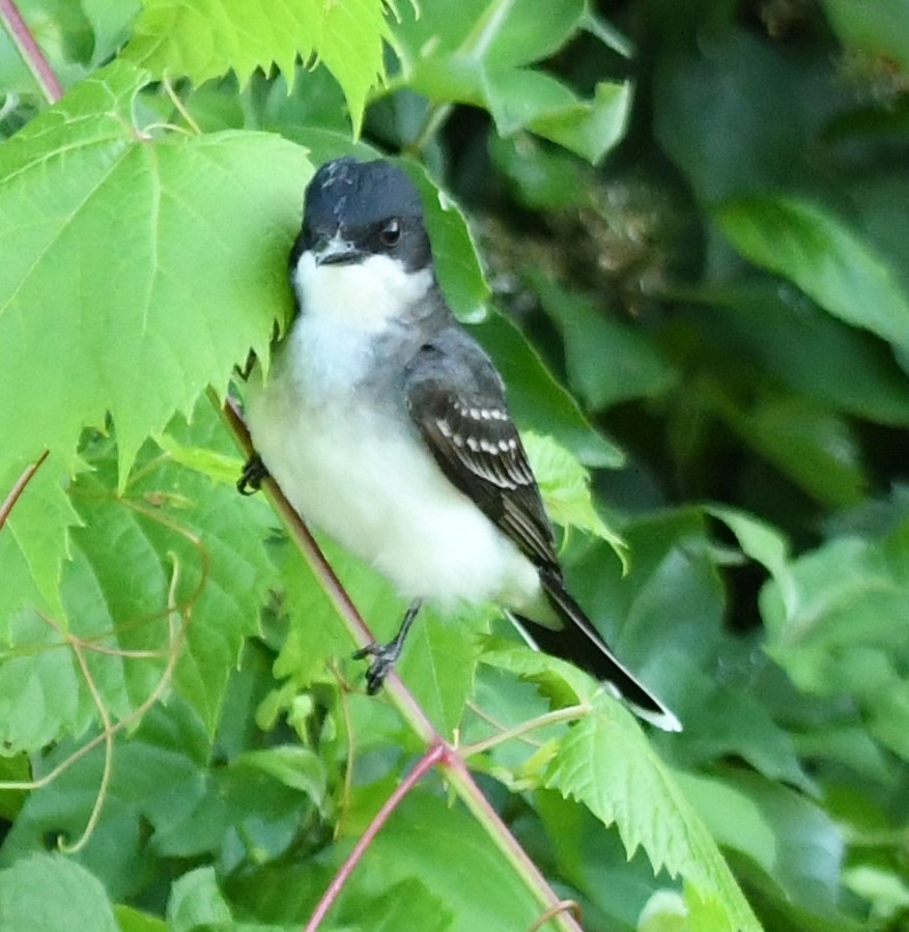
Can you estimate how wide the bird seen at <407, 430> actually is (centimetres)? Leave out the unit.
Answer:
7.7
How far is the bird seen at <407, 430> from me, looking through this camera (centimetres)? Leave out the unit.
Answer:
61.7
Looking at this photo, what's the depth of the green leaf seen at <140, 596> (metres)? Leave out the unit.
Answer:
0.592
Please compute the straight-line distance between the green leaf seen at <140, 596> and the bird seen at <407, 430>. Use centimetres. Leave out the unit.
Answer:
8.7
